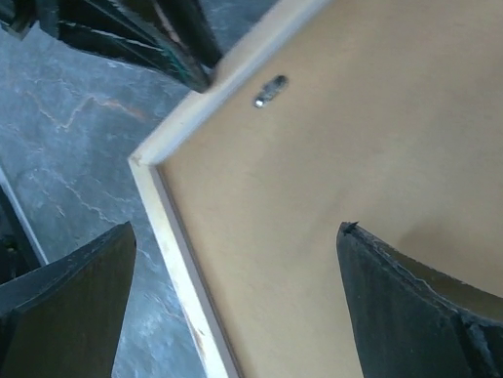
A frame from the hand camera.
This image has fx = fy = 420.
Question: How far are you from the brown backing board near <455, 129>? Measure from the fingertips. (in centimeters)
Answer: 9.5 centimetres

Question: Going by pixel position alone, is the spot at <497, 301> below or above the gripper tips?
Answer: below

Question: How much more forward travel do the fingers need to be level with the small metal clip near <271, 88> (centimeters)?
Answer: 9.6 centimetres

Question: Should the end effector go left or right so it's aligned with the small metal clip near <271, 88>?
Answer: right

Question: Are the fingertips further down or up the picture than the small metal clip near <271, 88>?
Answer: down

